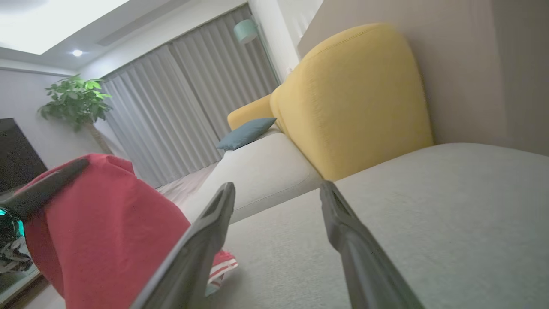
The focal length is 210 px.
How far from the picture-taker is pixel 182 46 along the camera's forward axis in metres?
3.35

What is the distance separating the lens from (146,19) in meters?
3.04

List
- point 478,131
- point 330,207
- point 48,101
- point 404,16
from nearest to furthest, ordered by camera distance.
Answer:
point 330,207 → point 478,131 → point 404,16 → point 48,101

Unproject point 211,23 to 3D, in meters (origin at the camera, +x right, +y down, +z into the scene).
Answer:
(-1.005, -2.339, 3.281)

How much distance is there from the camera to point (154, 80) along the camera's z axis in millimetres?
3453

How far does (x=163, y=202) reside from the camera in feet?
0.85

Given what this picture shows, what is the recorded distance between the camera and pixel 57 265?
0.667 feet

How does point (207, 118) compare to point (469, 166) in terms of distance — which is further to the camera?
point (207, 118)

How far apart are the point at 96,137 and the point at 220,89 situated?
2016 mm

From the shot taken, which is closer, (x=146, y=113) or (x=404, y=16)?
(x=404, y=16)

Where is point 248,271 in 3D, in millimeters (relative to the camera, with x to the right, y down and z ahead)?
(-38, 143, 304)

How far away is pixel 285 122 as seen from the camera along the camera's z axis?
1425 millimetres

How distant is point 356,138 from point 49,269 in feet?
1.96

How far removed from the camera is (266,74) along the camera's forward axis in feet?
11.59

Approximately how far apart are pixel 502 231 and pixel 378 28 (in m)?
0.51

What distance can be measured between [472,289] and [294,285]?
0.561ft

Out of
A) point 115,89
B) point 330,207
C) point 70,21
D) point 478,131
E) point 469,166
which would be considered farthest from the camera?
point 115,89

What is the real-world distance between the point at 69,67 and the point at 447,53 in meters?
4.67

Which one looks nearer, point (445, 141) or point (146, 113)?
point (445, 141)

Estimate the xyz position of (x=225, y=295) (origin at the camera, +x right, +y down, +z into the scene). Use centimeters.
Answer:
(-6.5, 16.4, 27.9)

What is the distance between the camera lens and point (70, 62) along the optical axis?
3.06 m

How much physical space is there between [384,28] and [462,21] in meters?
0.16

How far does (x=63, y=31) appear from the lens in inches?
96.85
